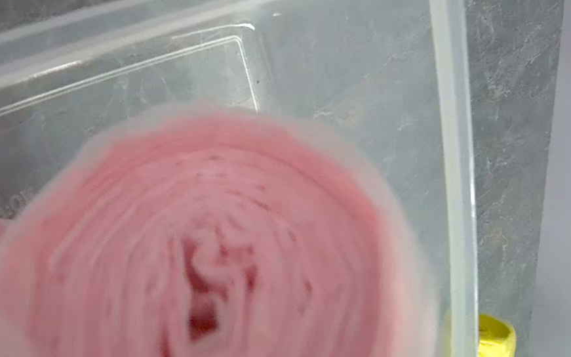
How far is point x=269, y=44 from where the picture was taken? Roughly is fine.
I'd estimate 22 cm.
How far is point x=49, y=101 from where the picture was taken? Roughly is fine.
I'd estimate 15 cm.
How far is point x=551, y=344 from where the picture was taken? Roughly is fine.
I'd estimate 60 cm.
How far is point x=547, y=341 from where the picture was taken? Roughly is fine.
I'd estimate 60 cm.
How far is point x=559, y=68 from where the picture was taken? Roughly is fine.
I'd estimate 48 cm.
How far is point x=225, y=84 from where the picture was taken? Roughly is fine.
I'd estimate 21 cm.
